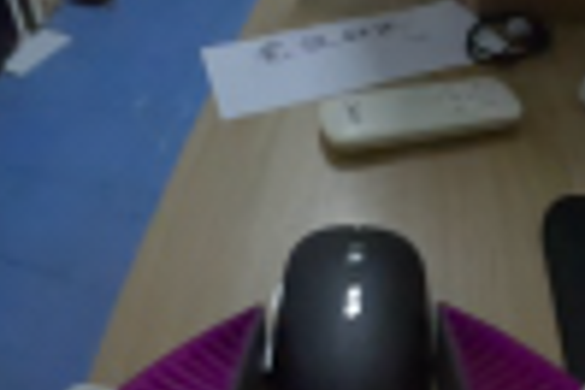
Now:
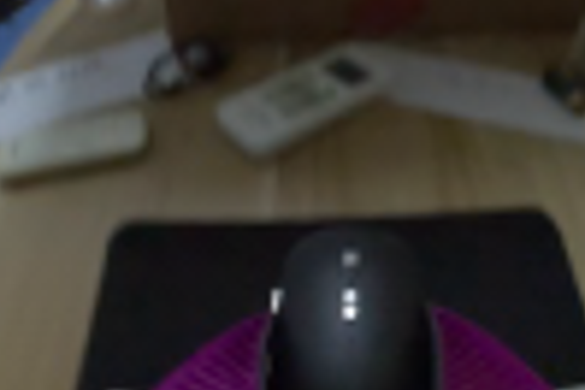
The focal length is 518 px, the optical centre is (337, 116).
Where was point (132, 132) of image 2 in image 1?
[508, 101]
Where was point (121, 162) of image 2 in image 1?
[492, 134]
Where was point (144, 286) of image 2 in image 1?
out of view
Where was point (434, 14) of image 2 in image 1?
out of view
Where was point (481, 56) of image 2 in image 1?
out of view
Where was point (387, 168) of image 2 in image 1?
out of view
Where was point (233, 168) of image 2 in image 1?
out of view
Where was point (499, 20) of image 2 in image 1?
out of view
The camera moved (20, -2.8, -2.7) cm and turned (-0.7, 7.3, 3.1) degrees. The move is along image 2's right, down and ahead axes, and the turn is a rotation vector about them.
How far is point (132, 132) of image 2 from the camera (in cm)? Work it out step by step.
Same point in image 1: (508, 101)
Lens distortion: too large to triangulate
Depth ~ 33.3 cm
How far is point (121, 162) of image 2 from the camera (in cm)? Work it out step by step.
Same point in image 1: (492, 134)
Lens distortion: too large to triangulate
Depth ~ 32.9 cm
